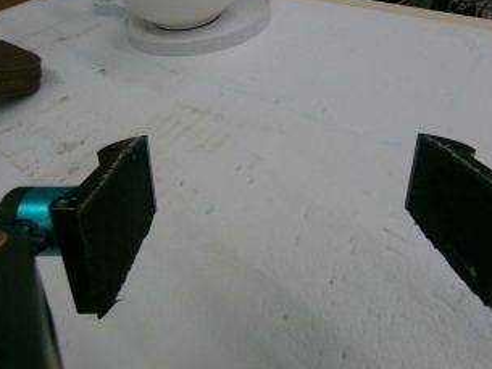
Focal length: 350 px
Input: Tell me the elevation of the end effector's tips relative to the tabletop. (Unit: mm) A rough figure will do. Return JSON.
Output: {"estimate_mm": 72}
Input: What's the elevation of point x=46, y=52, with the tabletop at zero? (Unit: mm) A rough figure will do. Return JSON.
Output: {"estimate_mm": 0}
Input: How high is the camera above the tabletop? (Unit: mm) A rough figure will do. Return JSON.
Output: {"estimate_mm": 157}
